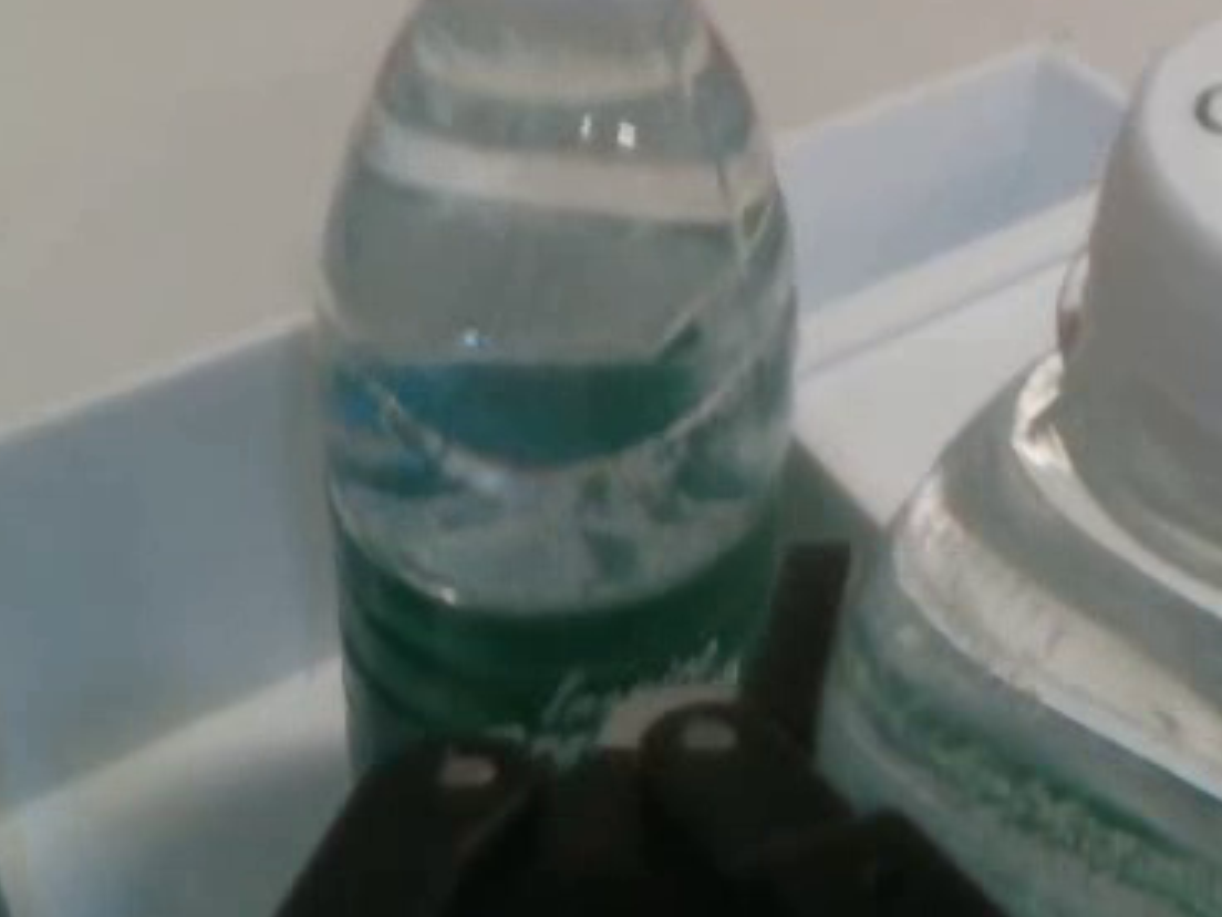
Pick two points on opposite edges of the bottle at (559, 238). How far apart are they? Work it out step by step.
True size ≈ 5.5 cm
Edges: (323, 246), (787, 231)
Apparent size = √((787 - 323)² + (246 - 231)²) = 464 px
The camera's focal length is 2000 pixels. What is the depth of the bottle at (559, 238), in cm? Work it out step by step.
Depth = focal length · true size / apparent size = 2000 · 5.5 / 464 = 23.7 cm
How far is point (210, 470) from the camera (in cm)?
31.1
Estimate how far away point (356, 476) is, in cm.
24.3
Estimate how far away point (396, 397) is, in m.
0.231
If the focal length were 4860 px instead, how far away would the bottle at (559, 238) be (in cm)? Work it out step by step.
Depth = focal length · true size / apparent size = 4860 · 5.5 / 464 = 57.6 cm
